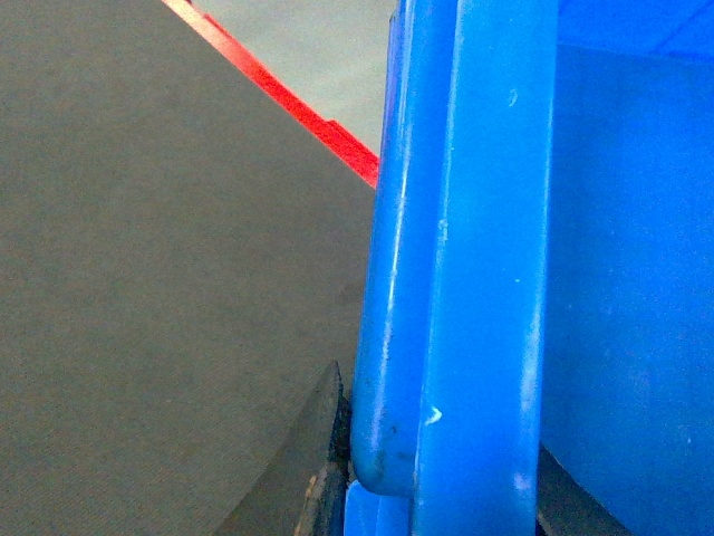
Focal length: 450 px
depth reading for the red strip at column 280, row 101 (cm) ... 53.7
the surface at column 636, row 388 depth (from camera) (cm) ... 22.4
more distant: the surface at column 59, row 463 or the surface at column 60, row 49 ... surface at column 60, row 49
